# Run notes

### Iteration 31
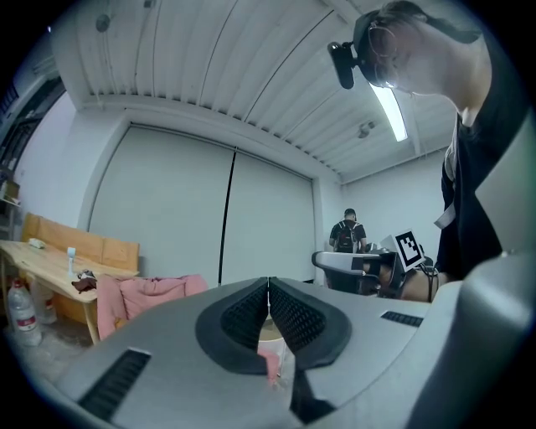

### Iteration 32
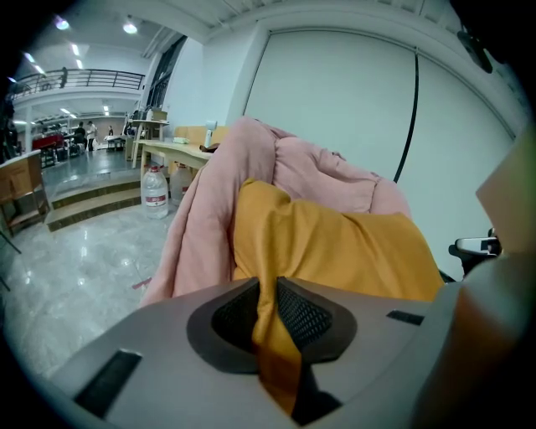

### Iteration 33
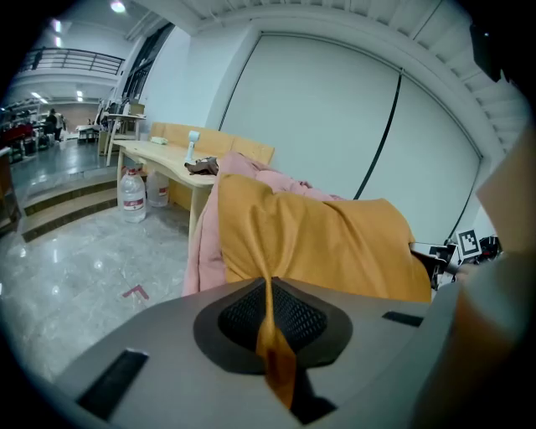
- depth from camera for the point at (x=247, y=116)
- 121 centimetres
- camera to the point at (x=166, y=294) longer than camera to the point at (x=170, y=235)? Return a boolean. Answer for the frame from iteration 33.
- False
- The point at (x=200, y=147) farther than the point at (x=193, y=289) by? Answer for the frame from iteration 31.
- 94 centimetres
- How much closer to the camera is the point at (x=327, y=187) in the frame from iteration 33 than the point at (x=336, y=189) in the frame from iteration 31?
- 158 centimetres
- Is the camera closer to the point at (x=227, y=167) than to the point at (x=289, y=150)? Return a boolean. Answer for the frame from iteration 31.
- True
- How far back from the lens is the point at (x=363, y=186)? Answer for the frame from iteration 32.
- 34 centimetres
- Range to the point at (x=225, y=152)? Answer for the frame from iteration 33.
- 114 centimetres
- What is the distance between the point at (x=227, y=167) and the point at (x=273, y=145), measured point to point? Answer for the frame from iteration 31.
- 85 centimetres
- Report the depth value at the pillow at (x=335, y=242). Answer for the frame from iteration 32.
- 14 centimetres
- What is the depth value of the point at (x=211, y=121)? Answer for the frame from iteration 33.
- 119 centimetres
